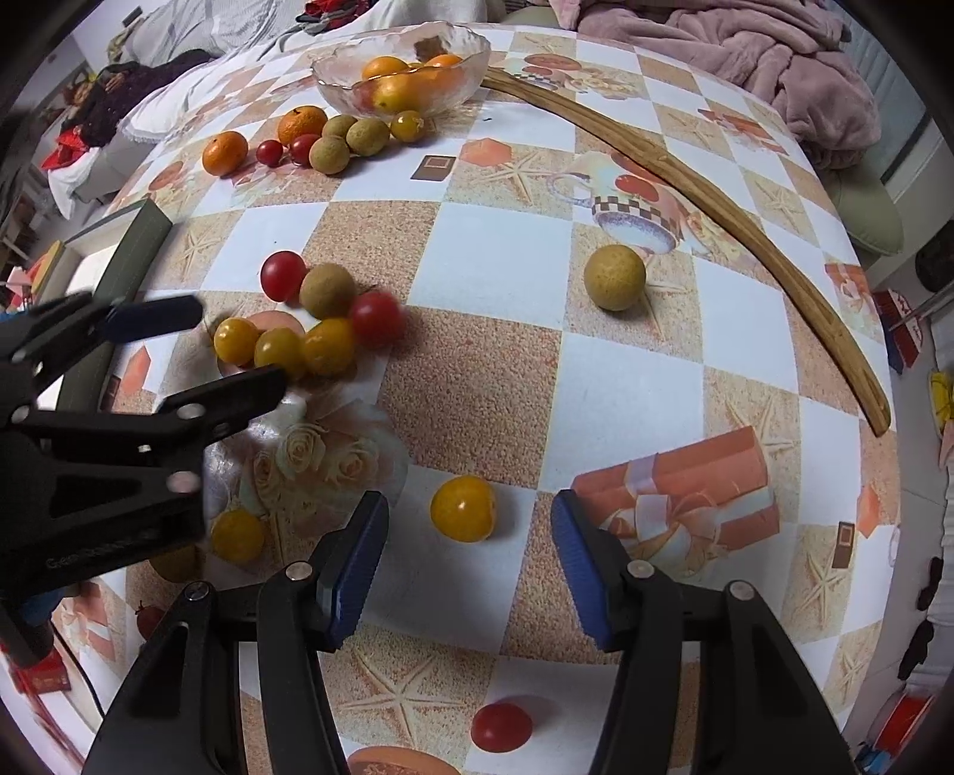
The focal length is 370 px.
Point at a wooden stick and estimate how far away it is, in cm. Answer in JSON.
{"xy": [644, 152], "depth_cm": 16.4}
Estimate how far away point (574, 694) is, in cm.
10.3
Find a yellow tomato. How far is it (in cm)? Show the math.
Location: (465, 504)
Endpoints: (430, 509), (495, 509)
Size in pixels = 495 - 430 = 65 px
Real size ≈ 2.1 cm
Depth = focal length · real size / size in pixels = 370 · 2.1 / 65 = 12.0 cm
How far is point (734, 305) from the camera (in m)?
0.143
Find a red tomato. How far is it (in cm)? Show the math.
Location: (375, 313)
Endpoints: (352, 325), (403, 312)
Size in pixels = √((403 - 352)² + (325 - 312)²) = 53 px
Real size ≈ 2.0 cm
Depth = focal length · real size / size in pixels = 370 · 2.0 / 53 = 14.0 cm
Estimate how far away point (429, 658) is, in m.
0.111
